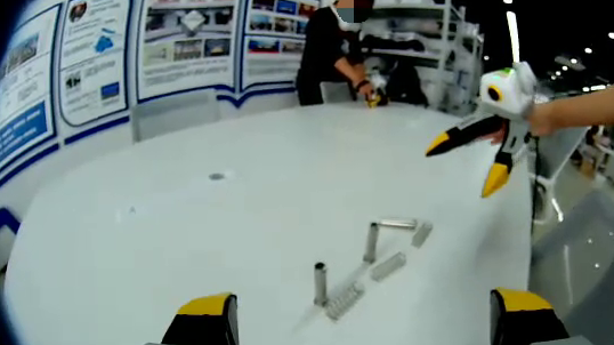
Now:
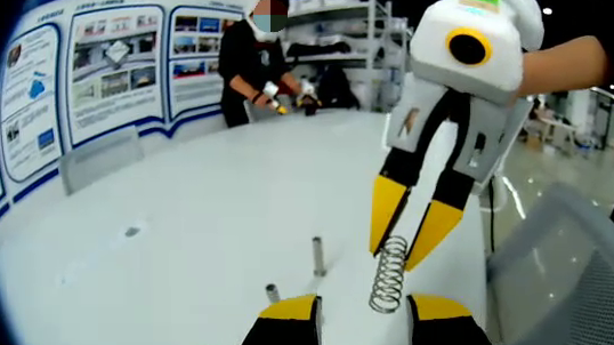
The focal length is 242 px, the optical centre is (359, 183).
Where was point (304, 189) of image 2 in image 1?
[384, 166]
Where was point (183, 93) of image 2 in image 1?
[255, 67]
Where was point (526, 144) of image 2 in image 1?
[579, 169]
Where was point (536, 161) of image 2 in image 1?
[586, 187]
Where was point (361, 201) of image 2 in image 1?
[433, 184]
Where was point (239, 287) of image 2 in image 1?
[330, 231]
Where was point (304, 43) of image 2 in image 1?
[378, 36]
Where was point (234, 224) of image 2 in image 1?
[323, 183]
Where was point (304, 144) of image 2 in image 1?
[379, 130]
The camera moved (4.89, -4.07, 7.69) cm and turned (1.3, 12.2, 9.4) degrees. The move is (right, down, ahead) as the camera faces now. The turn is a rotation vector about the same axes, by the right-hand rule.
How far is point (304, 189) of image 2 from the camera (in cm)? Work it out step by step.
Match in image 1: (384, 166)
Lens distortion: small
Corrected for the turn = (384, 166) rotated by (-1.3, -12.2, -9.4) degrees = (330, 172)
Disparity in x = 330 - 304 = 26 px
Pixels from centre = 330 - 359 = -29 px
Depth = (focal length * move right - pixels from centre * move ahead) / disparity = (242 * 4.89 - (-29) * 7.69) / 26 = (1183.38 - (-223.01)) / 26 = 1406.39 / 26 = 54.1 cm
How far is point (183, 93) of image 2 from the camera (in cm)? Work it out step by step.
Match in image 1: (255, 67)
Lens distortion: too large to triangulate
Depth ~ 172.5 cm
